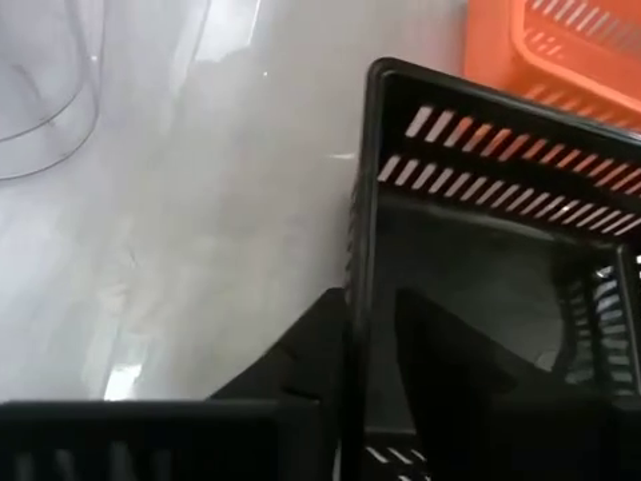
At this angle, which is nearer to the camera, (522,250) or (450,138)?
(450,138)

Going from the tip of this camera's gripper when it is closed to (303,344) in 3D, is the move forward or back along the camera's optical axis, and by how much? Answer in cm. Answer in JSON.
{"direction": "back", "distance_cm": 3.3}

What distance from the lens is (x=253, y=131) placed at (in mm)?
167

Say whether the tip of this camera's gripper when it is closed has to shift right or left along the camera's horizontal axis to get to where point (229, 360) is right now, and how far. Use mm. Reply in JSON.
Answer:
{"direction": "left", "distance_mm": 44}

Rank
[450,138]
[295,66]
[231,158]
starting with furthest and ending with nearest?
[295,66], [231,158], [450,138]

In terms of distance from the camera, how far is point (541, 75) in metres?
0.139

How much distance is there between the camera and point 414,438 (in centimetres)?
14.0

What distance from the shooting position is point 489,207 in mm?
171

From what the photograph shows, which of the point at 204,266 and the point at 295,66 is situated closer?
the point at 204,266

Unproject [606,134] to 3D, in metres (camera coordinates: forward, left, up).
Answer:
(0.131, -0.089, 0.033)

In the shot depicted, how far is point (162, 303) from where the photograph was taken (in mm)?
138

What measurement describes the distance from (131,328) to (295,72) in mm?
117

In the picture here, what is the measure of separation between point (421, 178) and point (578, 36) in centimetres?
16.0

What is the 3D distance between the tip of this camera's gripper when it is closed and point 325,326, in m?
0.030

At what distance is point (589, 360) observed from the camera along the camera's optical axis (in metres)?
0.169

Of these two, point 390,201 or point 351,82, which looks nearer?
point 390,201

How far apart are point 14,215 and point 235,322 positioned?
0.243ft

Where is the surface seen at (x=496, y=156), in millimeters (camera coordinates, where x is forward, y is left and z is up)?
(145, -59, 28)

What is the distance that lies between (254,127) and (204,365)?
8.8 cm

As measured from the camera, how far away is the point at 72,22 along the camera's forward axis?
162mm

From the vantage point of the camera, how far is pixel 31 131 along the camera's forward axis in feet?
0.476

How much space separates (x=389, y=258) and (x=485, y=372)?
98mm

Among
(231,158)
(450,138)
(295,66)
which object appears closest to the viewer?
(450,138)

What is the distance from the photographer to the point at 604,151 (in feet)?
0.449

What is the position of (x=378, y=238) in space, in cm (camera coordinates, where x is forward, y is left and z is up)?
(16.2, -2.2, 0.1)

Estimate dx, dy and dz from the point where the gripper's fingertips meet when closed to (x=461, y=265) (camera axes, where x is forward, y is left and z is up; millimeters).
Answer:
(58, -39, 9)

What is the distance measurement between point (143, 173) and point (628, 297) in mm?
201
